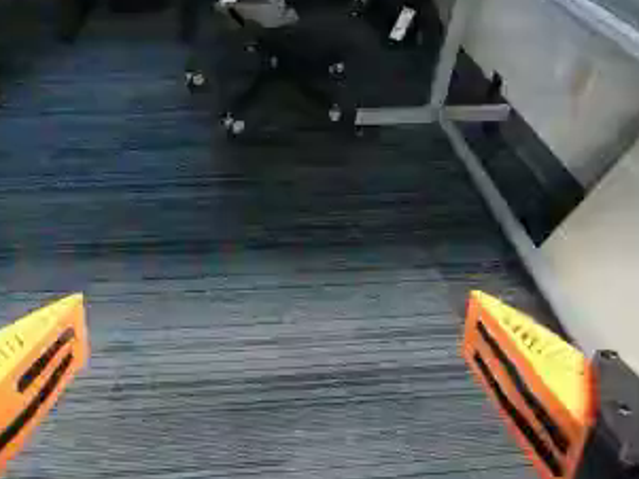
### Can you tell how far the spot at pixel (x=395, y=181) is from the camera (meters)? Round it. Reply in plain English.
The image puts the spot at pixel (x=395, y=181) at a depth of 1.6 m.

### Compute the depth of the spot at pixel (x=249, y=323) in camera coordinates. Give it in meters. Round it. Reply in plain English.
Judging by eye, the spot at pixel (x=249, y=323) is 1.2 m from the camera.

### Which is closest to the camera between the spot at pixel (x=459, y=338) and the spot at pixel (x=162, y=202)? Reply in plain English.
Comparing the spot at pixel (x=459, y=338) with the spot at pixel (x=162, y=202), the nearer to the camera is the spot at pixel (x=459, y=338).

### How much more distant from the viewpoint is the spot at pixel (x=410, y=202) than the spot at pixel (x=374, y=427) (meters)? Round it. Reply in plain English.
In this image, the spot at pixel (x=410, y=202) is behind the spot at pixel (x=374, y=427) by roughly 0.5 m.

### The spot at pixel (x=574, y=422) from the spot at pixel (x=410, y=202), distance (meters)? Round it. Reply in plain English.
Between the spot at pixel (x=574, y=422) and the spot at pixel (x=410, y=202), the distance is 1.4 m.

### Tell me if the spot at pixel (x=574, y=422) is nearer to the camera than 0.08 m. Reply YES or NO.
NO

